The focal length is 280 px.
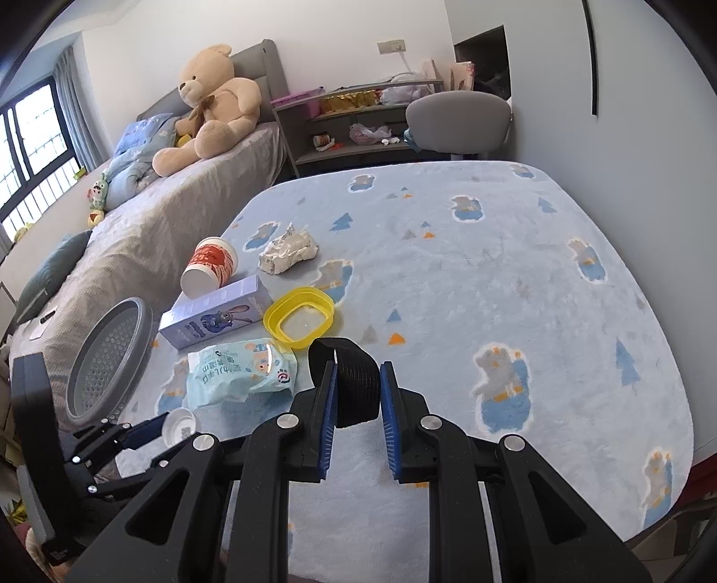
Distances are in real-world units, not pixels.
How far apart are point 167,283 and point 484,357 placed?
902mm

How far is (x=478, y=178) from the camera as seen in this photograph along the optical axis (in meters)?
0.46

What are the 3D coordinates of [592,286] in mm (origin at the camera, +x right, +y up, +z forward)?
(281, 17, 243)

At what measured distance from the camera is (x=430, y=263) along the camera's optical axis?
32.2 centimetres

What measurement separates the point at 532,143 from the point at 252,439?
89.8cm

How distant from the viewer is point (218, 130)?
0.95 m

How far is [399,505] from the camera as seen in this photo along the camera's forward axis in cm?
15.6

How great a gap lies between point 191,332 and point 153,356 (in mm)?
97

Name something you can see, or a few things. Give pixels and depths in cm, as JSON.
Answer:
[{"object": "shelf", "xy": [358, 120], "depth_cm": 133.0}, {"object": "teddy bear", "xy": [211, 98], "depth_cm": 113.4}, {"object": "bed", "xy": [147, 233], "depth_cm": 65.4}]

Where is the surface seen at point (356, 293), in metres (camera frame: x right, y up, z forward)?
(-0.003, 0.008, 0.313)

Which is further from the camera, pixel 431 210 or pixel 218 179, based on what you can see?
pixel 218 179

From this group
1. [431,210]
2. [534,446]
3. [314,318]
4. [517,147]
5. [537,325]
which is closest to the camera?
[534,446]

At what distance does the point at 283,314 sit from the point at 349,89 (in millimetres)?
1287

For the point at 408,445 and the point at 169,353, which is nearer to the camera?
the point at 408,445

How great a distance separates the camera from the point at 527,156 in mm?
649

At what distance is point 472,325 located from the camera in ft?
0.82

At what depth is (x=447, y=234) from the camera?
1.168ft

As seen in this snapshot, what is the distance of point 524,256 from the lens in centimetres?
30.0
